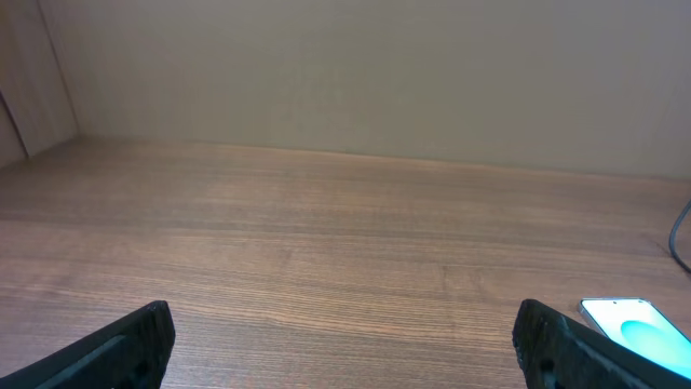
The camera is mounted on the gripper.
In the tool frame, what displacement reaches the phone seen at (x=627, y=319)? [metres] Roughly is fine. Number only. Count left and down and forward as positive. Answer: (-0.26, 0.17, 0.16)
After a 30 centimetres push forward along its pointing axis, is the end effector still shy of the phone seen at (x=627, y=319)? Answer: No.
